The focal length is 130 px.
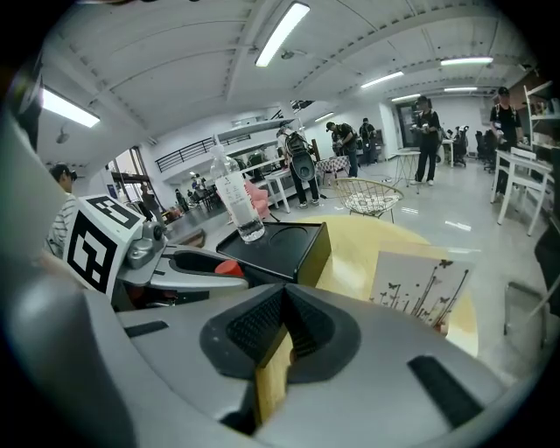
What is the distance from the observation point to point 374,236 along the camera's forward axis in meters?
0.281

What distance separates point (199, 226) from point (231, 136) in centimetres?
224.2

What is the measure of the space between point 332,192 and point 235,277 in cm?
298.4

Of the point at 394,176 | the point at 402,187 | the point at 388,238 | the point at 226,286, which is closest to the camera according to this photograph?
the point at 226,286

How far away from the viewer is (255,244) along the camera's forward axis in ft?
0.922

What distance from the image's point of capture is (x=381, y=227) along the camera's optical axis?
11.70 inches

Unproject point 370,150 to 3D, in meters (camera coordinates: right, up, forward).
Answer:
(3.372, 2.731, 4.174)

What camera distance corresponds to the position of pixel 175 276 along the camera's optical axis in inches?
3.88

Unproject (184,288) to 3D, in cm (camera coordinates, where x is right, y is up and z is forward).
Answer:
(-8.8, -6.0, 9.4)

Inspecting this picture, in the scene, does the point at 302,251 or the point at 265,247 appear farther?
the point at 265,247

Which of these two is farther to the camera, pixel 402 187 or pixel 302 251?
pixel 402 187

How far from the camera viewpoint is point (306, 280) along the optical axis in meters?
0.198

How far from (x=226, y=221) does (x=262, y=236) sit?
324.6 cm

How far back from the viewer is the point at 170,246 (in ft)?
0.490

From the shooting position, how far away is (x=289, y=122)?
2848 mm

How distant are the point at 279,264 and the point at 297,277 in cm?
4.0

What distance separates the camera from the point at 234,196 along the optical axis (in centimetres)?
25.5

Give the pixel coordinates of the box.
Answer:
(423, 284)
